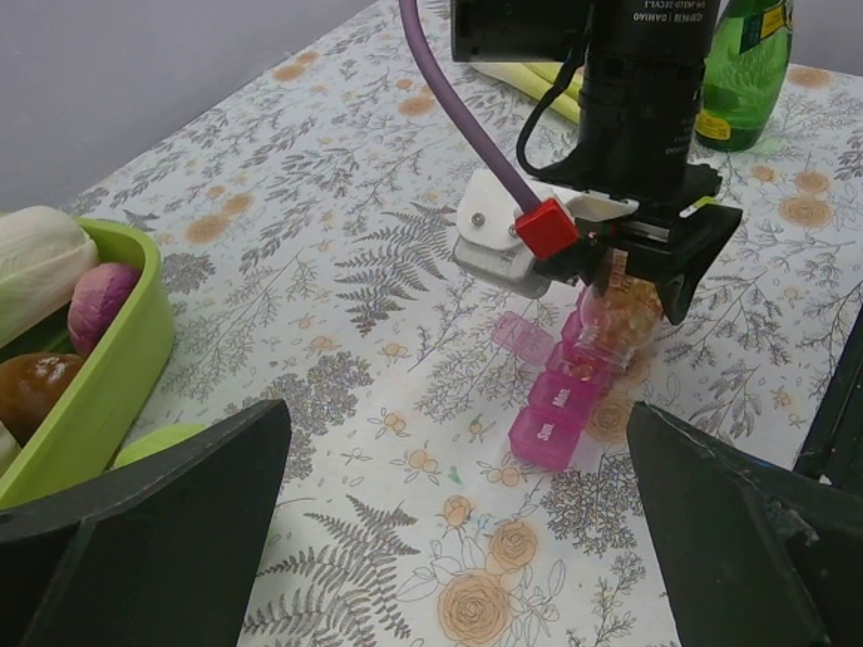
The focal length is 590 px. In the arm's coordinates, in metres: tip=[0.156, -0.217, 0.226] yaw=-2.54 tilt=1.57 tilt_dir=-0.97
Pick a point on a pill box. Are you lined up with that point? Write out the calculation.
Pill box: at (572, 387)
Where the gripper would land, going straight down: (497, 630)
Gap right in the picture ~ 0.052 m
Gap up in the picture ~ 0.136 m
Picture right, in the arm's axes = (cos(yaw), sin(yaw)) = (cos(-2.54), sin(-2.54)) = (-0.824, -0.566)
Picture up, in the arm's axes = (-sin(yaw), cos(yaw)) = (0.566, -0.824)
Move = gap right * picture right + gap up * picture up = 0.052 * (-0.824, -0.566) + 0.136 * (0.566, -0.824) = (0.034, -0.141) m
Goal = tip + move = (0.156, -0.217) + (0.034, -0.141) = (0.190, -0.358) m
Length of the move = sqrt(0.034**2 + (-0.141)**2) = 0.145 m
Lined up (within 0.02 m)? 0.145 >= 0.02, so no
